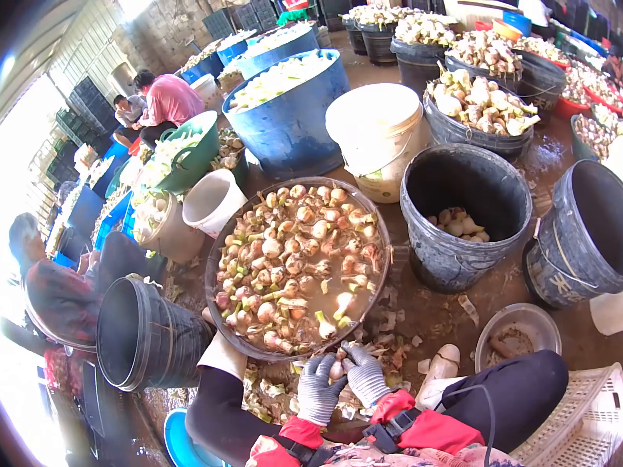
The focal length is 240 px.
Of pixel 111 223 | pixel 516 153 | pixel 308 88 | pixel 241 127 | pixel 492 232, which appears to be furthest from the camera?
pixel 111 223

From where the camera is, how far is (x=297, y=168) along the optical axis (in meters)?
1.05

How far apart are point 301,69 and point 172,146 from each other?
0.76m

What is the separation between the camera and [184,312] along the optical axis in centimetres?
75.7

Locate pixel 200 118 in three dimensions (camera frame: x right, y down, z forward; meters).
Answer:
(-0.668, -0.674, 1.201)

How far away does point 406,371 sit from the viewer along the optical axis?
1.957 feet

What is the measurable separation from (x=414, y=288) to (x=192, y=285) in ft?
3.19

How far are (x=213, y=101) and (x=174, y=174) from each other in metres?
1.44

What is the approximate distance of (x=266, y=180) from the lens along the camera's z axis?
1.27m

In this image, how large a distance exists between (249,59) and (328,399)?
1710 millimetres

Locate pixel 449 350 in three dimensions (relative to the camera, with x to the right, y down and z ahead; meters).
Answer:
(0.391, 0.341, 0.556)

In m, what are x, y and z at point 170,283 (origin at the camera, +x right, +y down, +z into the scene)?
(-0.753, 0.256, 1.102)

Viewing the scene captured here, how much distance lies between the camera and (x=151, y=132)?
4.701 feet

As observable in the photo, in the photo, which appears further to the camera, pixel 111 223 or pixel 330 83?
pixel 111 223

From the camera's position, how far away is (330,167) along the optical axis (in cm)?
103.8

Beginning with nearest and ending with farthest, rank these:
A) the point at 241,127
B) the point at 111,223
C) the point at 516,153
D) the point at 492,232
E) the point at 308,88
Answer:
1. the point at 516,153
2. the point at 492,232
3. the point at 308,88
4. the point at 241,127
5. the point at 111,223

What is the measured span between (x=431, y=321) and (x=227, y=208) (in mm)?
821

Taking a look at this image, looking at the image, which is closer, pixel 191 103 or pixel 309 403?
pixel 309 403

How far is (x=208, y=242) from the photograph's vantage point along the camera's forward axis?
114.6 centimetres

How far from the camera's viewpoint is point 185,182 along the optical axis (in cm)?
104.7

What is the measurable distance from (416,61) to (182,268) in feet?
5.34

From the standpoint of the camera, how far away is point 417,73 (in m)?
1.00

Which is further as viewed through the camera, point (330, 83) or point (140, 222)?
point (140, 222)
